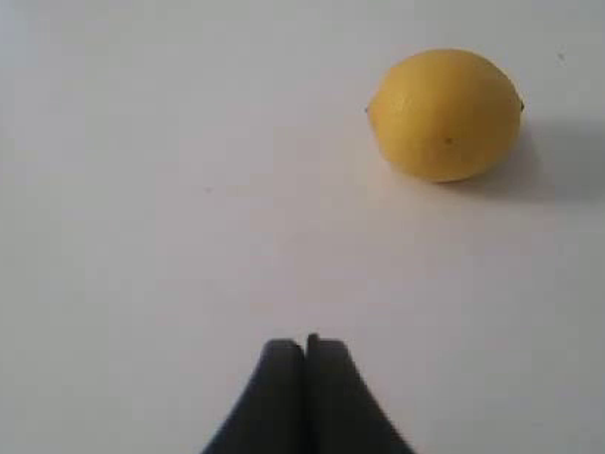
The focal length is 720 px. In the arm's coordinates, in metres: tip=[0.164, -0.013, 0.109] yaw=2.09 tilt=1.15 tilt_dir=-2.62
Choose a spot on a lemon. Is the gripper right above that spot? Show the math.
Lemon: pixel (445, 113)
Spot straight below the gripper: below the image
Error right in the image ≈ 0.056 m
Error up in the image ≈ 0.161 m
Image right, in the arm's axes = (cos(yaw), sin(yaw)) = (cos(2.09), sin(2.09)) = (-0.496, 0.868)
Image up, in the arm's axes = (-sin(yaw), cos(yaw)) = (-0.868, -0.496)
Move = error right × image right + error up × image up = 0.056 × (-0.496, 0.868) + 0.161 × (-0.868, -0.496) = (-0.168, -0.031) m
Goal = tip + move = (0.164, -0.013) + (-0.168, -0.031) = (-0.004, -0.044) m
Length of the move = √((-0.168)² + (-0.031)²) = 0.171 m
Lined up (within 0.02 m)? 0.171 ≥ 0.02, so no
